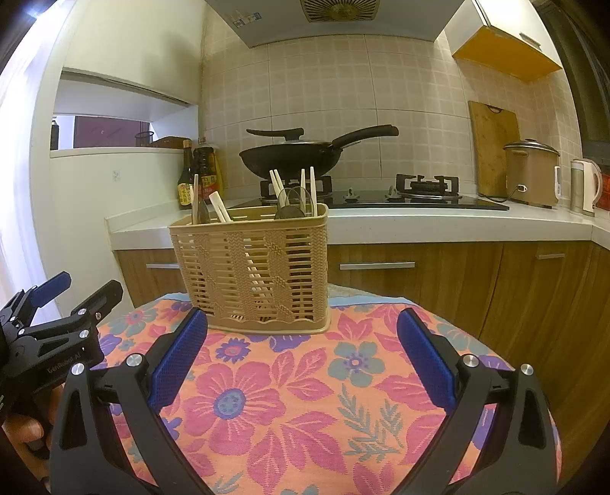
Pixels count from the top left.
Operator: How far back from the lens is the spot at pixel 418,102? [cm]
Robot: 78.4 centimeters
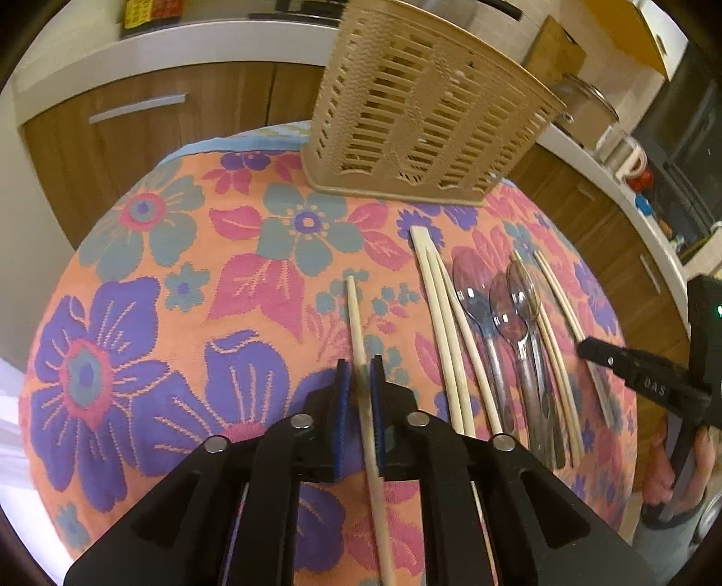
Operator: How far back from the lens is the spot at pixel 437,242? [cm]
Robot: 20.5 centimeters
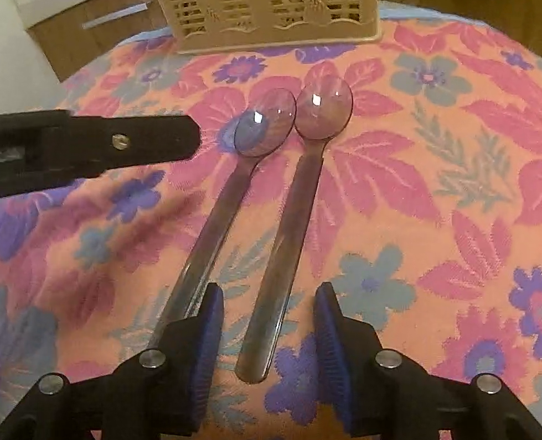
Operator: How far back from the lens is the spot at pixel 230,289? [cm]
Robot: 14.0 centimeters
